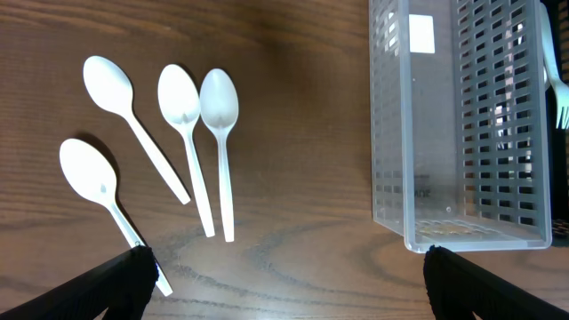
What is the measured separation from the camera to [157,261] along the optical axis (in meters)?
0.275

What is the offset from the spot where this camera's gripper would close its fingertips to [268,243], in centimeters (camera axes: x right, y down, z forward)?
(-2.0, 5.0, 19.8)

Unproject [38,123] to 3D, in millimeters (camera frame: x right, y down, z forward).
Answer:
(-234, -35, 267)

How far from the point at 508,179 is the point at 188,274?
320mm

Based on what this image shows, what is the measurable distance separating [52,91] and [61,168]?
0.246 feet

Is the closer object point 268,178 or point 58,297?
point 58,297

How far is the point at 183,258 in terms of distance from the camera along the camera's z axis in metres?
0.279

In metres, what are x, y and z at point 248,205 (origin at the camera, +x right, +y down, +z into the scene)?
(-0.041, 0.046, 0.292)

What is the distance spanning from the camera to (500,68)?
28.3cm

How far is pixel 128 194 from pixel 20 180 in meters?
0.094

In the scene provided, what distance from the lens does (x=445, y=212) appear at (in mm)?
324

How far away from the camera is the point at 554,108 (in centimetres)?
32.6

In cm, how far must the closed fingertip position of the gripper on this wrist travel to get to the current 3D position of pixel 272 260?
20.9

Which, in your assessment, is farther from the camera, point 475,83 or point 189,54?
point 475,83

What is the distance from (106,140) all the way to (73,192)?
0.057m

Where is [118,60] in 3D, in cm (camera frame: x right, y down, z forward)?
(-16.7, -9.8, 28.1)

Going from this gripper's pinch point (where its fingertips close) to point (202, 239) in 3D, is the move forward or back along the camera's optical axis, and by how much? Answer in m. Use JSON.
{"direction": "forward", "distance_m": 0.188}

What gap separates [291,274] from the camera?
29.5cm

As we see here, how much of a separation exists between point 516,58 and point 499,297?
0.294 meters

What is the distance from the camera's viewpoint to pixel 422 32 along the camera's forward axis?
0.334m

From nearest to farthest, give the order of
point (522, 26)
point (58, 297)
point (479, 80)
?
1. point (58, 297)
2. point (522, 26)
3. point (479, 80)

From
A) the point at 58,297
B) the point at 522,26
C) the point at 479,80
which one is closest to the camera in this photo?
the point at 58,297

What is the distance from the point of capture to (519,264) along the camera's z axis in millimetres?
335

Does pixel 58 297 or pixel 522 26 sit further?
pixel 522 26

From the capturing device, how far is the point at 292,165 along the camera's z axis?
30.2 centimetres

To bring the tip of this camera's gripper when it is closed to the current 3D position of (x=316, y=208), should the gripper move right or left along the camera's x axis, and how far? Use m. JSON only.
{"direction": "right", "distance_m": 0.030}

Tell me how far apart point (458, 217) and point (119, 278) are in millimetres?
345
